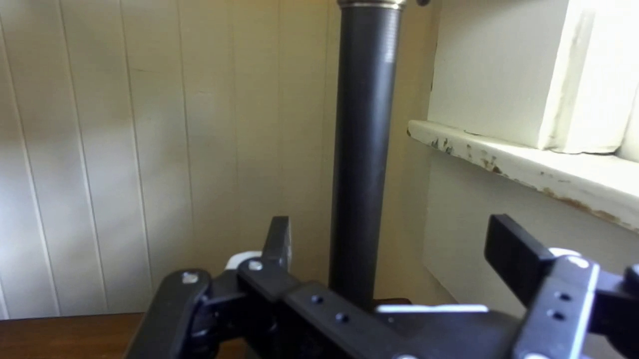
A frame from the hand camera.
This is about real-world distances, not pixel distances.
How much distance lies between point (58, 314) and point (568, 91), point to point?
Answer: roughly 32.8 inches
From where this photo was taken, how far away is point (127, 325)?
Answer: Looks like 12.5 inches.
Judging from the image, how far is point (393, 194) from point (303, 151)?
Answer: About 8.3 inches, straight-line.
